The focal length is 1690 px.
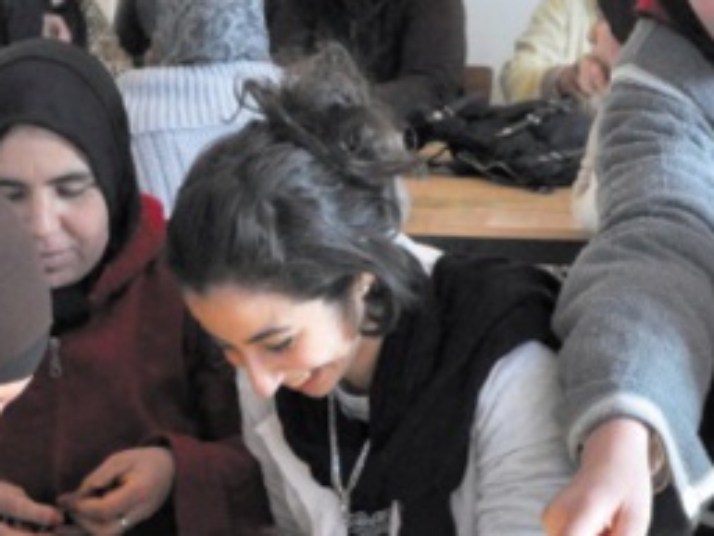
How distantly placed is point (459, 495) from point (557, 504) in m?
0.43

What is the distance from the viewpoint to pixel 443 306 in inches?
79.1

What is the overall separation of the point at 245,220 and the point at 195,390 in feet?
2.32

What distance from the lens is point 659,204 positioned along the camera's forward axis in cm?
190

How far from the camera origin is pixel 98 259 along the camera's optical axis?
2.51 meters

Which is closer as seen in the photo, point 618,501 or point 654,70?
point 618,501

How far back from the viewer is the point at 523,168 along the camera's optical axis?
13.8ft

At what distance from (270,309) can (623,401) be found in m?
0.43

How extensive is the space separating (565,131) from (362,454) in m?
2.46

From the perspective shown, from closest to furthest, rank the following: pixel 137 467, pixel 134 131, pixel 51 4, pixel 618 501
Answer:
1. pixel 618 501
2. pixel 137 467
3. pixel 134 131
4. pixel 51 4

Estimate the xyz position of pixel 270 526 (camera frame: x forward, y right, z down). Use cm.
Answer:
(225, -11, 34)

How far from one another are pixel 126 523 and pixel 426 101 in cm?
338

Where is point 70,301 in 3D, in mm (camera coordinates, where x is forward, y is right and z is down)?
(2465, -412, 49)

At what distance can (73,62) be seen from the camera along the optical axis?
2.63m

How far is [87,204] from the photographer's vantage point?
8.27ft

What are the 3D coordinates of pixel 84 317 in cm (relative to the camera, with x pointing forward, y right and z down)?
(248, -40, 7)

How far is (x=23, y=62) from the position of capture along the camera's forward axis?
102 inches

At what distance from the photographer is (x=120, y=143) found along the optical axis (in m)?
2.61

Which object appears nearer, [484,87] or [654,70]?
[654,70]

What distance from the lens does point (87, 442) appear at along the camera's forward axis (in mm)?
2455

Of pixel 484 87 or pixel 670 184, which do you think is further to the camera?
pixel 484 87

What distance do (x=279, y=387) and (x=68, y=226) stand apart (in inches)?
22.4

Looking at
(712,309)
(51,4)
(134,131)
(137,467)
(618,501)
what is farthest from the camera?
(51,4)
